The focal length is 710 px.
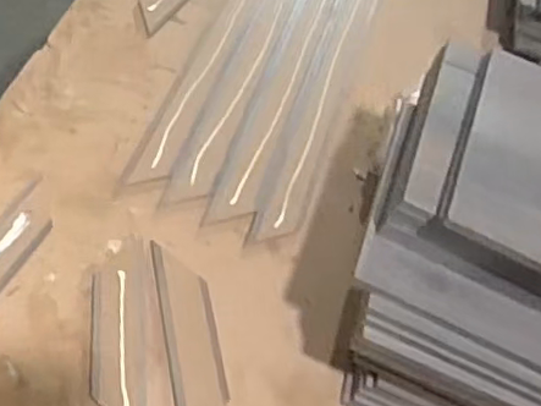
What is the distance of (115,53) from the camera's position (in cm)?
77.8

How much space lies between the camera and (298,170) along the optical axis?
768 mm

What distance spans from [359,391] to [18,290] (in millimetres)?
302

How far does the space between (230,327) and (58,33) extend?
381 mm

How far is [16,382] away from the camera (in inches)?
22.00

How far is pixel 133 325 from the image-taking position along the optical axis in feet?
2.015

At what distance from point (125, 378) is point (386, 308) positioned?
0.710 feet

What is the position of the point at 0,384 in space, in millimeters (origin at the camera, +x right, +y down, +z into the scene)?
(-218, 147, 553)

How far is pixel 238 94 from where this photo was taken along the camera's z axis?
79.6 centimetres

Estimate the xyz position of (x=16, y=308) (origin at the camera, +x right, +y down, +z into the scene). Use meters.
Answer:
(-0.219, 0.092, 0.588)

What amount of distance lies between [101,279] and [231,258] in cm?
12.9

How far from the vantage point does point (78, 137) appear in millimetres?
707

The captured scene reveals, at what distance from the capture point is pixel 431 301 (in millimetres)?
541

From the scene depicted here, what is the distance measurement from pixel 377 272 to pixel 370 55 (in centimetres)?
43.5

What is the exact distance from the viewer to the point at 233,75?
809 mm

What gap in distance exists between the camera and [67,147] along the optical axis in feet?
2.284

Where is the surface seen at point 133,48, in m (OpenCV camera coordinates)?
(-0.159, -0.179, 0.792)

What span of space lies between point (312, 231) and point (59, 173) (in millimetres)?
258
